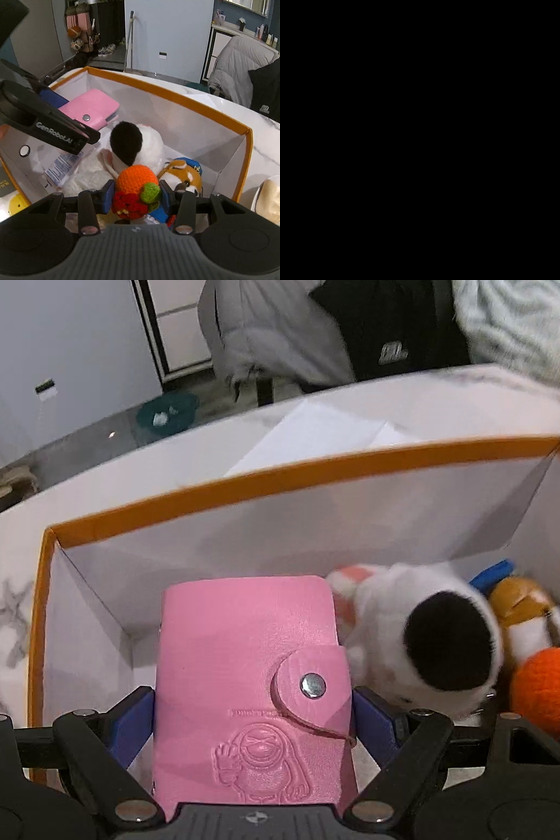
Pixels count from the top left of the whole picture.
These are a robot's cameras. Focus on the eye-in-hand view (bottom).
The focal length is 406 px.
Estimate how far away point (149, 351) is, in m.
1.425
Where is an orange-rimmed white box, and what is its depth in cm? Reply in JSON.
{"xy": [256, 489], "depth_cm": 17.9}
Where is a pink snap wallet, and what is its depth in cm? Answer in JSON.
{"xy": [250, 690], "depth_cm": 13.4}
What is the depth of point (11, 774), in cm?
6.3
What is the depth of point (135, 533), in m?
0.183
